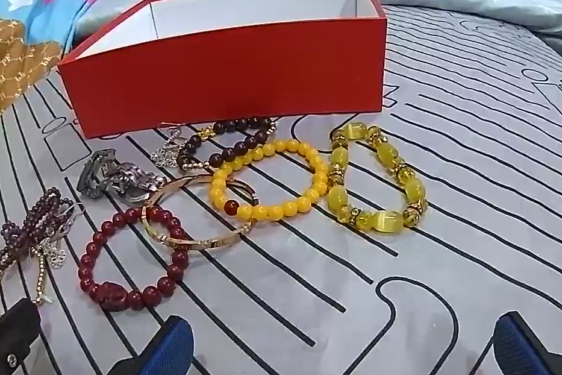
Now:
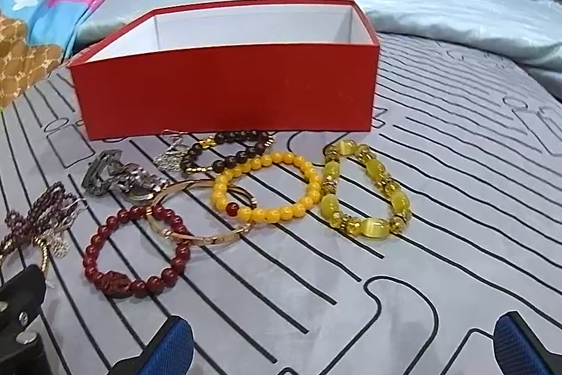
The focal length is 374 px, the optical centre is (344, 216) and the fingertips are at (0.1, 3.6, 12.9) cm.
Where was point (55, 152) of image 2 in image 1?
[53, 155]
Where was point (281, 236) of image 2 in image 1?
[285, 235]
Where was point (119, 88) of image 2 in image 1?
[115, 82]
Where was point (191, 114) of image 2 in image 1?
[191, 104]
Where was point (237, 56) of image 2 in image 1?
[238, 38]
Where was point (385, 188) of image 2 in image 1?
[399, 175]
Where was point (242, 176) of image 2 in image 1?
[243, 169]
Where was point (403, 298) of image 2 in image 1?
[419, 301]
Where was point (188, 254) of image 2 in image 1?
[186, 259]
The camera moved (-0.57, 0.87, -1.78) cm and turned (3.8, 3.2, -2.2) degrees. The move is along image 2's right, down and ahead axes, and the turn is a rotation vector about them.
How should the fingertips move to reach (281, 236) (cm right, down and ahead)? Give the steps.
In image 1: (285, 235)
Lens distortion: small
Without the rotation = (285, 235) rotated by (-3.8, -3.2, 2.2) degrees = (262, 258)
Parallax in y = 258 − 236 = 22 px
Pixels from centre = 258 − 216 = 42 px
Depth = (focal length × move down − pixels from centre × move ahead) / parallax = (374 × 0.87 − 42 × (-1.78)) / 22 = (325.38 − (-74.76)) / 22 = 400.14 / 22 = 18.2 cm
Right of the camera = (x − centre x) × depth / focal length = (281 − 344) × 18.2 / 374 = -3.1 cm
Down from the camera = (y − centre y) × depth / focal length = (236 − 216) × 18.2 / 374 = 1.0 cm
From the fingertips = (right, down, depth) − fingertips = (-3.1, 1.0, 18.2) − (0.1, 3.6, 12.9) = (-3.2, -2.6, 5.3) cm
Would the fingertips close on that exact spot? no
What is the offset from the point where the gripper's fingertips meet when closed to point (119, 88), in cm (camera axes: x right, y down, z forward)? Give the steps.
In image 1: (115, 82)
Lens distortion: too large to triangulate
Estimated depth ≈ 22.0 cm
Right of the camera ≈ -16.0 cm
Down from the camera ≈ -9.1 cm
From the fingertips = (right, down, depth) − fingertips = (-16.0, -9.1, 22.0) − (0.1, 3.6, 12.9) = (-16.1, -12.7, 9.1) cm
Would the fingertips close on that exact spot? no
